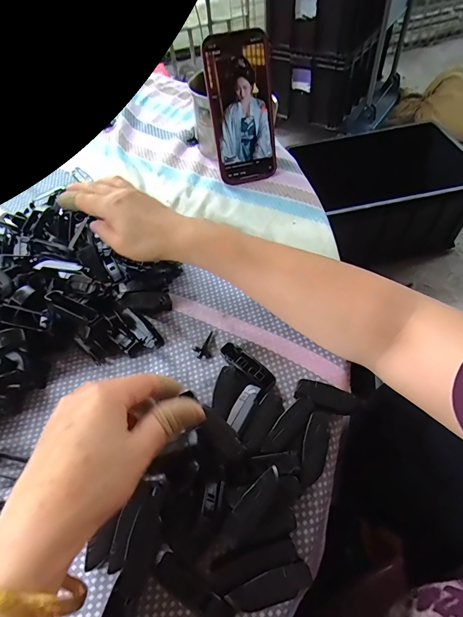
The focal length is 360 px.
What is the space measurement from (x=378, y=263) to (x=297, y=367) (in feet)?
4.21

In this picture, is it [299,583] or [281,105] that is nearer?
[299,583]

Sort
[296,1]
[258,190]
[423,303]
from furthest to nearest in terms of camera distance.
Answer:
[296,1], [258,190], [423,303]

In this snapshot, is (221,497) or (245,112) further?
(245,112)

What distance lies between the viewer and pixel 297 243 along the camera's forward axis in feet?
1.35

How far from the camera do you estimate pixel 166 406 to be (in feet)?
0.75

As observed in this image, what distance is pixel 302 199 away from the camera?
1.485 feet

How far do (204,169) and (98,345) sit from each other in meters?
0.30

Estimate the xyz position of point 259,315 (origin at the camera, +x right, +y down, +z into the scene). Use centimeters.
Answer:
(2.8, 0.7, 35.5)

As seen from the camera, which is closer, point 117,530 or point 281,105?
point 117,530

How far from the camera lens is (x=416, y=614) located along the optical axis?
10.99 inches

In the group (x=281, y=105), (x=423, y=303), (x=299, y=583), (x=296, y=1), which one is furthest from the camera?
(x=281, y=105)

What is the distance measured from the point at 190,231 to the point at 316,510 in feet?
0.80

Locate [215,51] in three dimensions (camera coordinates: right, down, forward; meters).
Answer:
(-0.018, -0.297, 0.410)

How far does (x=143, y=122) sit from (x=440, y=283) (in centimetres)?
121.9

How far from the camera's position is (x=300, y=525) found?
0.830 ft

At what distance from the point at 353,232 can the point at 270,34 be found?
1.11 metres

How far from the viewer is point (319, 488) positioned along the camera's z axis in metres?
0.27

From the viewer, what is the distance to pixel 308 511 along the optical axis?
10.17 inches

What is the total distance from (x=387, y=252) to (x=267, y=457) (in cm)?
134.2

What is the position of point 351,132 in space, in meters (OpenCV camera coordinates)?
(0.600, -0.882, 1.783)

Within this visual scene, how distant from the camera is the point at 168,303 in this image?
0.35 metres

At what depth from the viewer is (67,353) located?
1.137 ft
